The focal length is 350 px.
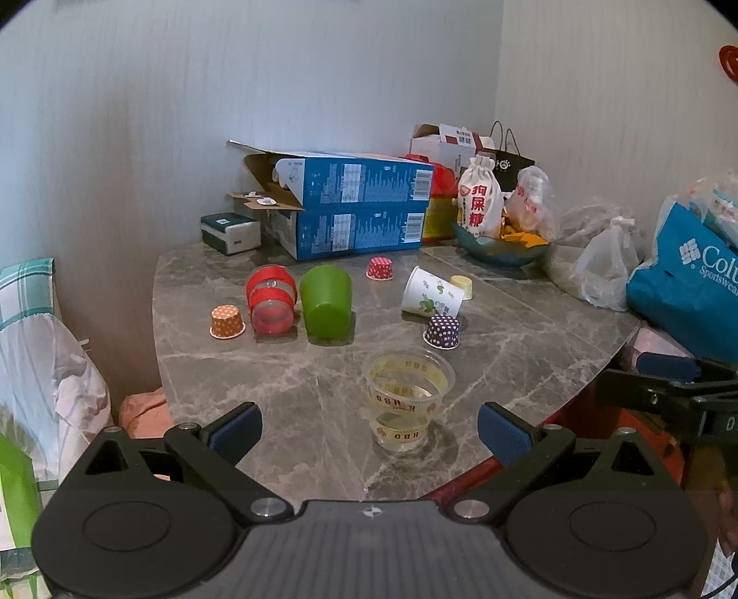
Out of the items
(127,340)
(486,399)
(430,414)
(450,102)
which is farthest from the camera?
(450,102)

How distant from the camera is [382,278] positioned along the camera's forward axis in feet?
1.984

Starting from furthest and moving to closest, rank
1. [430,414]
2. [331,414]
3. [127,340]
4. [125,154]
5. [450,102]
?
[450,102] → [127,340] → [125,154] → [331,414] → [430,414]

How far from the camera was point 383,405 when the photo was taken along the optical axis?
261mm

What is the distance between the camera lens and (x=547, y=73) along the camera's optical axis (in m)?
0.794

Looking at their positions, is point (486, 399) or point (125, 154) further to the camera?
point (125, 154)

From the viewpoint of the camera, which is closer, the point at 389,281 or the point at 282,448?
the point at 282,448

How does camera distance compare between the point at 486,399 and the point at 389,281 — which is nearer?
the point at 486,399

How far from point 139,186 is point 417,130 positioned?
0.790 meters

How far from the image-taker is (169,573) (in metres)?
0.036

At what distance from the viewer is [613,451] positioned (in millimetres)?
72

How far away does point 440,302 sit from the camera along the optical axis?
46.3cm

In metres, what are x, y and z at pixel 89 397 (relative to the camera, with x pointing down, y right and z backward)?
(0.147, -0.582, -0.528)

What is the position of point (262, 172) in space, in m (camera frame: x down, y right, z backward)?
(-0.368, -0.254, -0.733)

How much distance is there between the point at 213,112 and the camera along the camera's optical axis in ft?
1.999

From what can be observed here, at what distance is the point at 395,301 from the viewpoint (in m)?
0.539

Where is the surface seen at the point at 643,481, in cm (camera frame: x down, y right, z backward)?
(3.6, 6.4, -5.4)

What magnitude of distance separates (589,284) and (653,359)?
1.568 ft

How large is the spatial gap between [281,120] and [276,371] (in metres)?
0.658

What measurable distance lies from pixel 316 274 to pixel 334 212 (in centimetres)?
24.4

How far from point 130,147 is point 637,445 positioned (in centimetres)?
87.2

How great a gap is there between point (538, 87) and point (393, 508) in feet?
4.235

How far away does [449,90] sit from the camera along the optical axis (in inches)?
35.43
